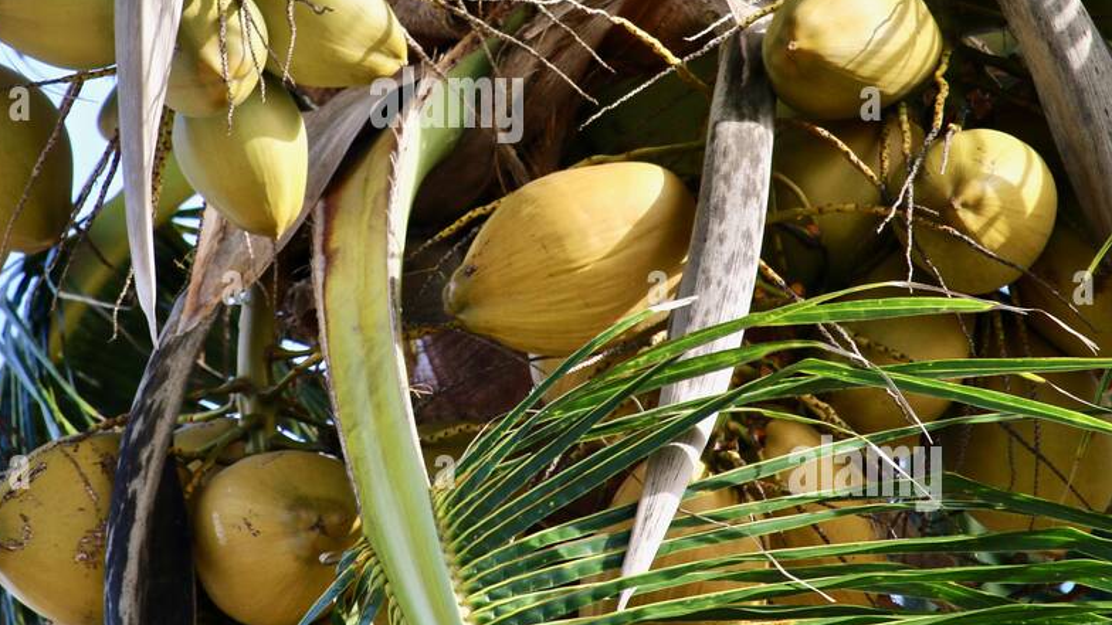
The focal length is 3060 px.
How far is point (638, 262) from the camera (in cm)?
293.3
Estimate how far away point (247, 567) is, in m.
3.011
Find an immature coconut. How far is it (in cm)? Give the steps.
Location: (573, 255)
Endpoints: (453, 319), (688, 194)
Size in the image = sqrt((688 - 453)^2 + (319 - 194)^2) = 266 px
True size ≈ 25.6 cm
Depth = focal length * true size / size in the image = 3060 * 25.6 / 266 = 294.5 cm
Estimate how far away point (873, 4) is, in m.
2.933
